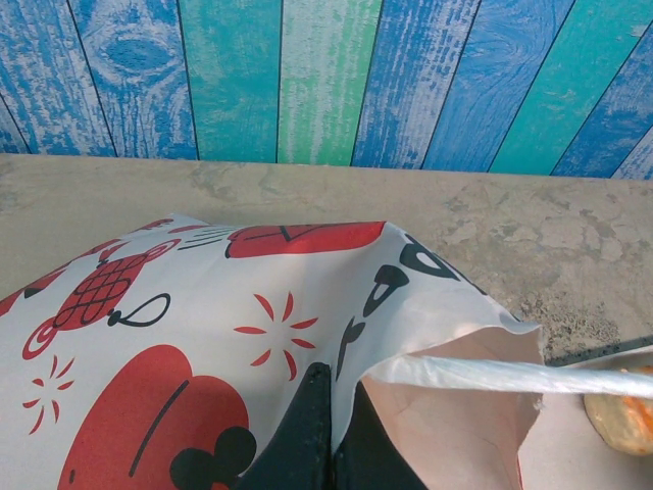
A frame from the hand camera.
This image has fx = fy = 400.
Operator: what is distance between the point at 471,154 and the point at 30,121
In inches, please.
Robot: approx 20.5 in
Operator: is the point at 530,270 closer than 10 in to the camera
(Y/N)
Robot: N
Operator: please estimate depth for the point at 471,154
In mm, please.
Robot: About 517 mm.
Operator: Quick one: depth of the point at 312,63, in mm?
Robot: 414 mm from the camera.
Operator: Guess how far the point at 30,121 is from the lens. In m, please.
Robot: Its depth is about 0.432 m.
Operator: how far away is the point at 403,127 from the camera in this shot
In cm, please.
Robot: 47.9 cm from the camera.
